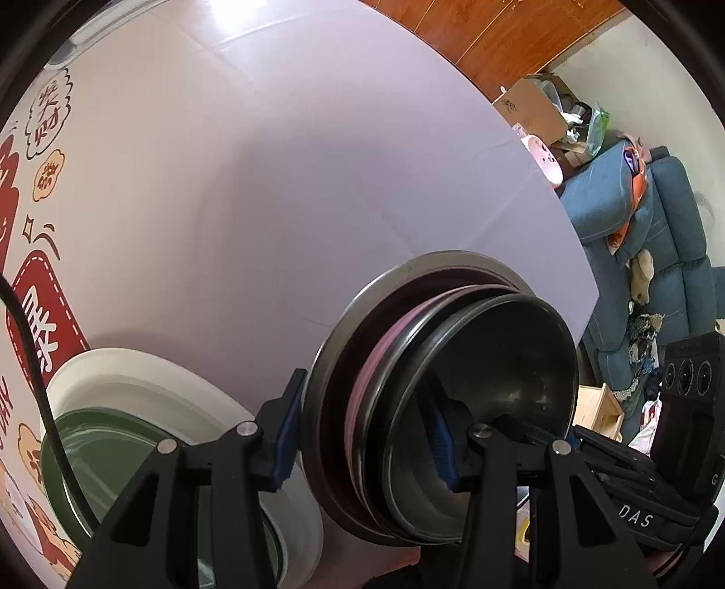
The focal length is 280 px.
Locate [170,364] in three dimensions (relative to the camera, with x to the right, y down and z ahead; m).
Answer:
(-0.100, 0.030, 0.119)

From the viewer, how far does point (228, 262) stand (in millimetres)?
148

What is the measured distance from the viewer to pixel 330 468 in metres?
0.094

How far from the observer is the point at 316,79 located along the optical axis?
6.70 inches

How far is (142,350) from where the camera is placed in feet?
0.424

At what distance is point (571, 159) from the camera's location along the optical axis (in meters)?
0.956

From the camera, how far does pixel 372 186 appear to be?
0.175 meters

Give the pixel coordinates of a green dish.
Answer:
(113, 453)

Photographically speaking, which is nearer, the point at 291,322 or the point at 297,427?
the point at 297,427

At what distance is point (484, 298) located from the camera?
0.098 m

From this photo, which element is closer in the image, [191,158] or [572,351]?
[572,351]

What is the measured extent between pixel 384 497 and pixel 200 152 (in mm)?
218

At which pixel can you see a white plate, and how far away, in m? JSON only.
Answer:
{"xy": [136, 389], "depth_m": 0.115}

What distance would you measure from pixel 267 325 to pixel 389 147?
0.497ft

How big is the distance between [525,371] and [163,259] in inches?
8.49

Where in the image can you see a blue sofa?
(657, 235)

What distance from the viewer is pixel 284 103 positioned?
0.162m

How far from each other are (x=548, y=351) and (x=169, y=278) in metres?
0.213

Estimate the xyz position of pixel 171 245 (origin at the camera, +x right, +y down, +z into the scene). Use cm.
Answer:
(-11.5, -3.8, 13.8)

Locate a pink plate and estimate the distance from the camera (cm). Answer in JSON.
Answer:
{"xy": [355, 398], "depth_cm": 9.2}

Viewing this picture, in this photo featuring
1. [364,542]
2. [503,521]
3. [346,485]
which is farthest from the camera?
[364,542]

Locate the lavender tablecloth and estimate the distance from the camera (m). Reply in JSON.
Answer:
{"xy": [272, 181], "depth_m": 0.158}
